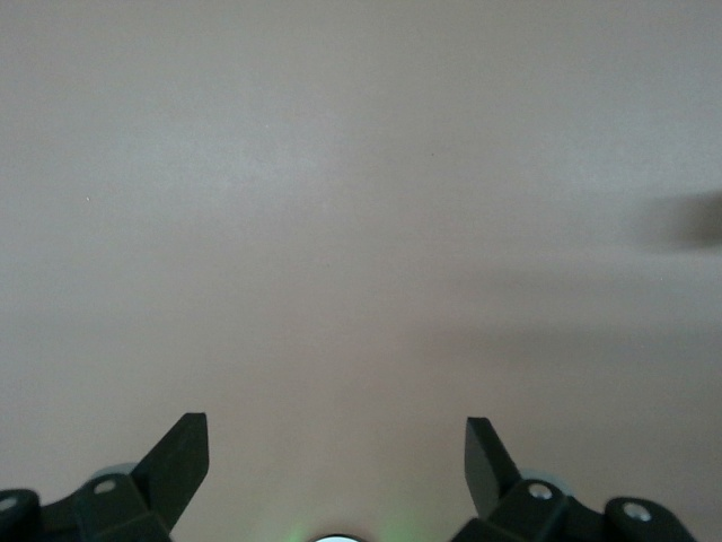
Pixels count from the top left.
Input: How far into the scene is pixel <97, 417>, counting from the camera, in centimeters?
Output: Maybe 69.1 cm.
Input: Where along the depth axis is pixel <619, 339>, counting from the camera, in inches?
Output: I'd say 25.2 in.
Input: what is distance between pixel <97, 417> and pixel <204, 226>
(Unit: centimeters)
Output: I get 35.8 cm.
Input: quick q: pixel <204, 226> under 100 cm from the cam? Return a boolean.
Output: true
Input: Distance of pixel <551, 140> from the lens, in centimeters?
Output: Around 60.1 cm.
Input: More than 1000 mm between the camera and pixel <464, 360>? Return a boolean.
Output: false
